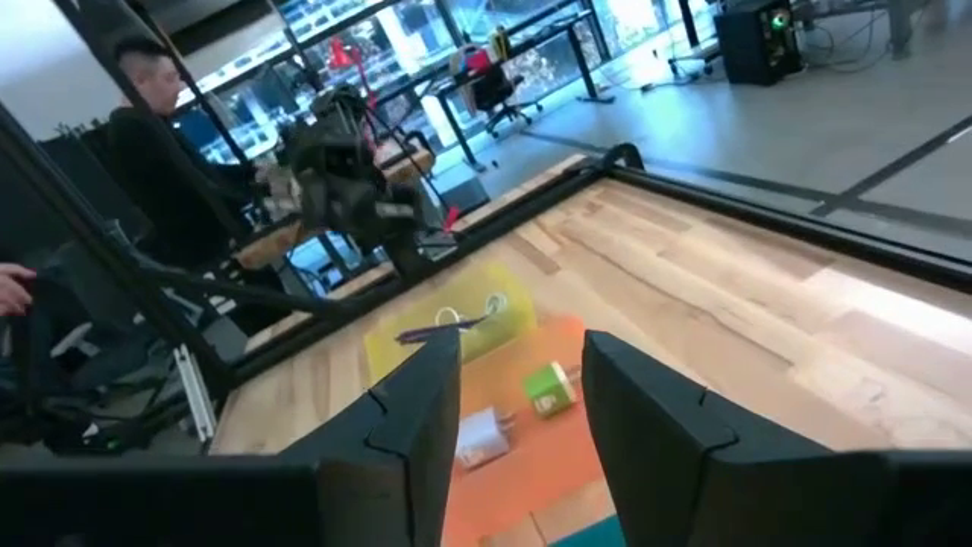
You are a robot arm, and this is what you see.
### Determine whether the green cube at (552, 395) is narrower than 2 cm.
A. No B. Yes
A.

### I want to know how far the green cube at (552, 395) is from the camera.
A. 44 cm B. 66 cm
A.

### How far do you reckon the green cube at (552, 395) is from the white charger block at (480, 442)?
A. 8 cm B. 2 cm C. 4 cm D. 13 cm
A.

